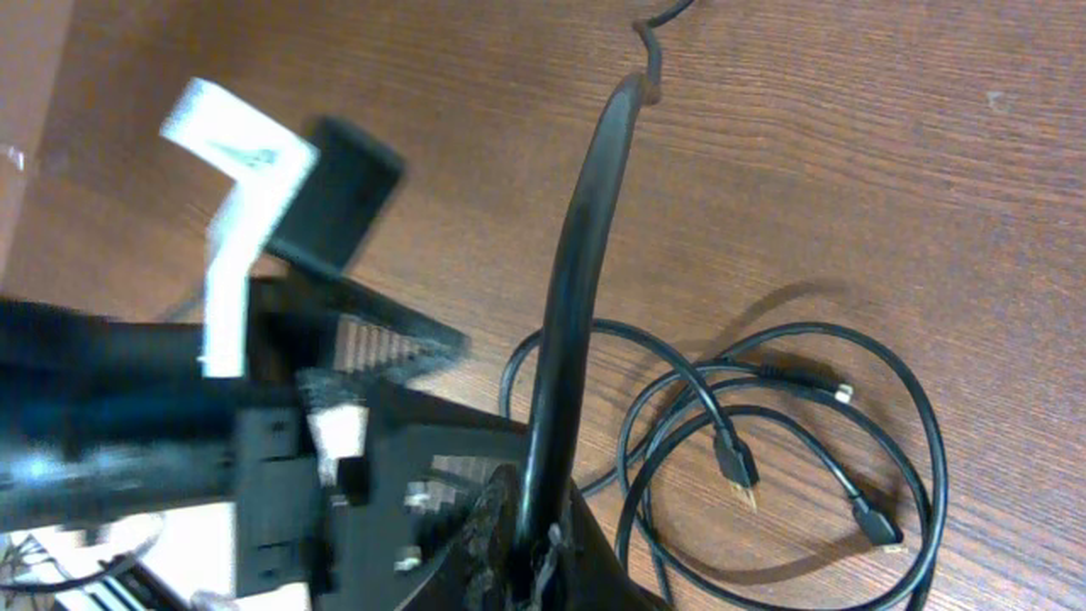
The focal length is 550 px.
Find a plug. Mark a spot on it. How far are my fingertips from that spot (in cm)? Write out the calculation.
Where the fingertips would meet: at (537, 505), depth ≈ 9.5 cm
Plug: at (733, 450), depth ≈ 30.5 cm
Forward = object depth - fingertip depth = 30.5 - 9.5 = 21.0 cm
Right of the fingertips ≈ 10.9 cm
Down from the fingertips ≈ 4.7 cm
Total distance = √(forward² + right² + down²) = √(21.0² + 10.9² + 4.7²) = 24.1 cm
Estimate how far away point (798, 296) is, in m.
0.30
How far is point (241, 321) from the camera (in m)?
0.16
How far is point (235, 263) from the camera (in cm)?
14.8
